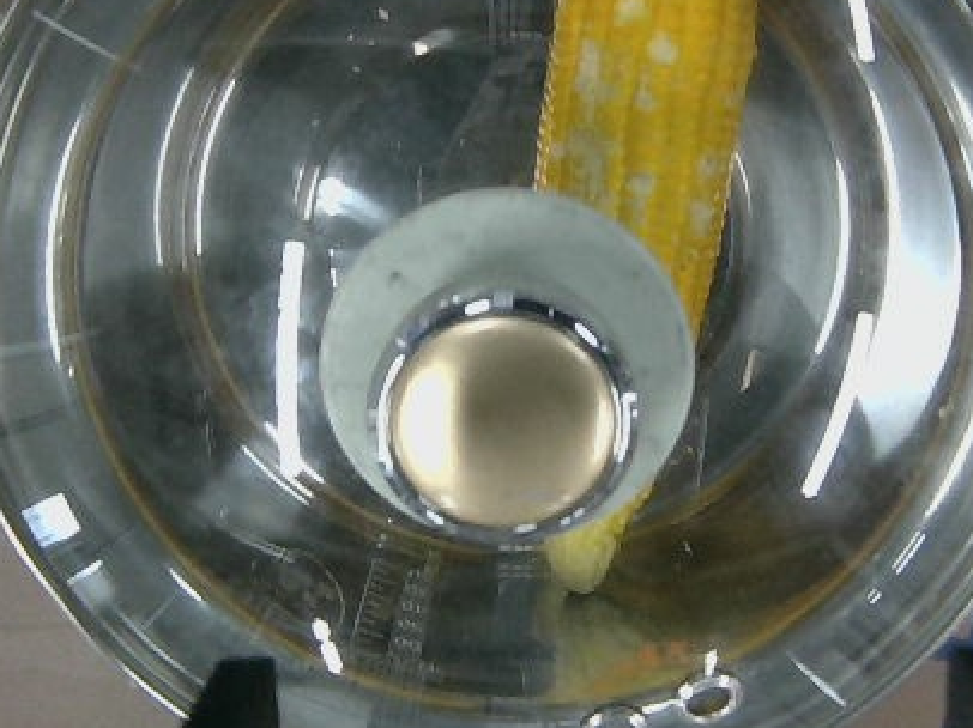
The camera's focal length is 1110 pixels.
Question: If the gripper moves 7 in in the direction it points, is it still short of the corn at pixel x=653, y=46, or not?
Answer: No

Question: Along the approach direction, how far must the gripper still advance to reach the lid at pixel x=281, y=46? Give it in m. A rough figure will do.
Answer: Approximately 0.15 m.

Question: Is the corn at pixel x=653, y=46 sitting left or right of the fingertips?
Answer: Pretty sure it's right.

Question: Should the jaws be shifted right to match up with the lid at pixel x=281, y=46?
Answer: No

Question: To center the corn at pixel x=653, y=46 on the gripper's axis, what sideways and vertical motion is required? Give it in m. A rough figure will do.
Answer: Shift 0.02 m to the right and 0.10 m up.

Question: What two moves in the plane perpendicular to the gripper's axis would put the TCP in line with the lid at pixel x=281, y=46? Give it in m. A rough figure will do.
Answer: The alignment correction needed for the lid at pixel x=281, y=46 in the tool frame is 0.08 m to the left and 0.11 m up.

